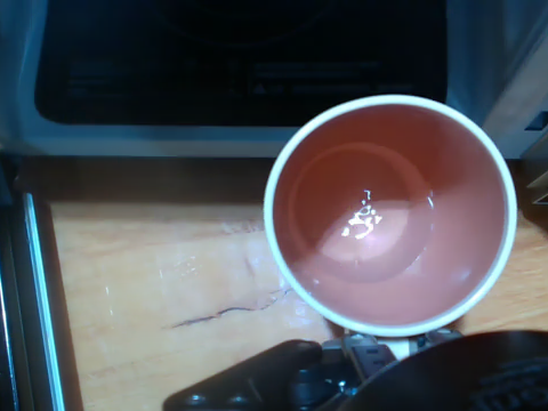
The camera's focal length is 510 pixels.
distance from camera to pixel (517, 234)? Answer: The camera is 34.9 centimetres from pixel (517, 234).
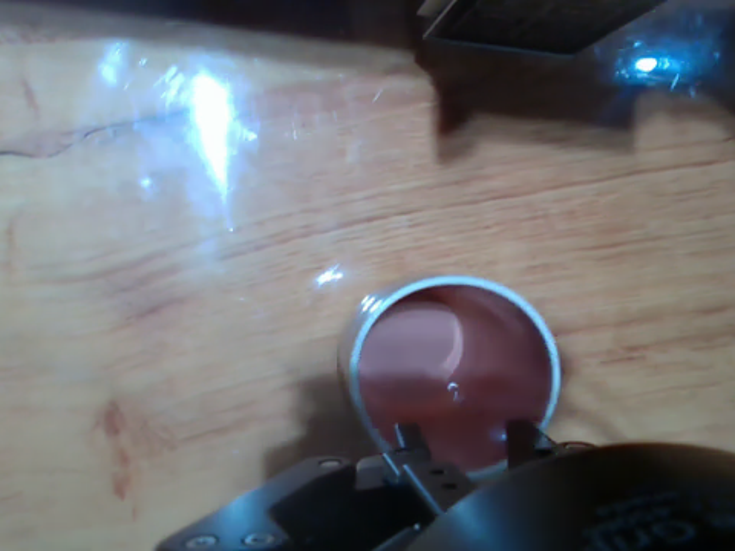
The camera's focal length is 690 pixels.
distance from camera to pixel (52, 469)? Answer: The camera is 34.6 centimetres from pixel (52, 469).
